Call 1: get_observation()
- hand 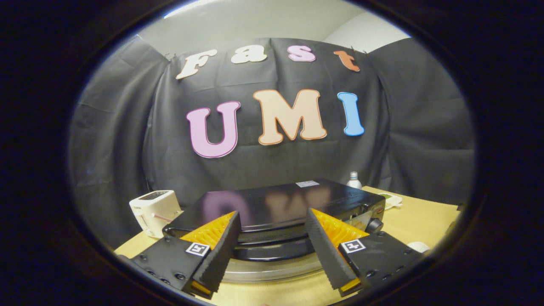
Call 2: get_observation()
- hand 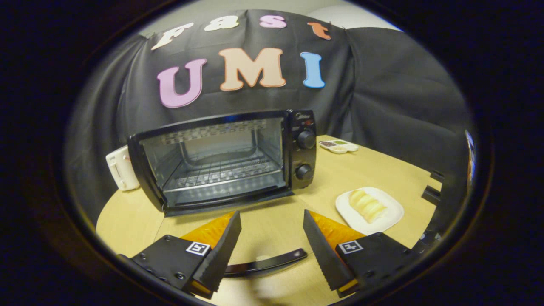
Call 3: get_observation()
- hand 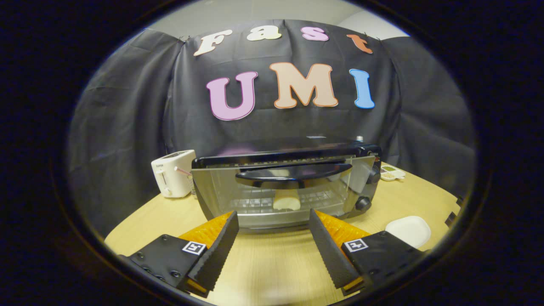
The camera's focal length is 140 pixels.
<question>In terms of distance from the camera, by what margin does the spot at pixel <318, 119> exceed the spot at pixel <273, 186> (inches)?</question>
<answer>Approximately 21.0 inches.</answer>
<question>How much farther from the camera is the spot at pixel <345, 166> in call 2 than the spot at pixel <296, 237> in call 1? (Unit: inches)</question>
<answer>10.8 inches.</answer>
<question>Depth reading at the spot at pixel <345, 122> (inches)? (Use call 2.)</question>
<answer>Approximately 37.0 inches.</answer>
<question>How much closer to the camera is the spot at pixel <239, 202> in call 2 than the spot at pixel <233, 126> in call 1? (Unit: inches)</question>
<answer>15.5 inches.</answer>
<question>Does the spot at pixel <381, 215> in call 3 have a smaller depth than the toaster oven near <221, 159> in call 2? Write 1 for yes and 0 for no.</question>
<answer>1</answer>
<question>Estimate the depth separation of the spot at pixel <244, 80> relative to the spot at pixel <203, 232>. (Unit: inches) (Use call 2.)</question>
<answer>Approximately 20.4 inches.</answer>
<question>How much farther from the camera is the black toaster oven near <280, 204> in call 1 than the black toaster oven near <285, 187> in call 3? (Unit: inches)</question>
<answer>2.5 inches.</answer>
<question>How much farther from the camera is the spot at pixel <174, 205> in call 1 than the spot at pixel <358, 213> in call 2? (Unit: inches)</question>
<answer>7.4 inches.</answer>
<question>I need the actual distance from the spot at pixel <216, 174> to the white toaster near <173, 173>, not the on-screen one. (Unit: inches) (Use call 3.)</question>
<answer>Approximately 13.9 inches.</answer>
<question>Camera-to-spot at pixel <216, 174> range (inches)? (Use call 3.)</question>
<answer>Approximately 7.0 inches.</answer>
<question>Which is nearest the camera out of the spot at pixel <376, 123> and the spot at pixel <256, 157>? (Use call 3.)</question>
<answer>The spot at pixel <256, 157>.</answer>
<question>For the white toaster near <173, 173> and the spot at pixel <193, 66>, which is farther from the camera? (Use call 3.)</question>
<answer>The spot at pixel <193, 66>.</answer>
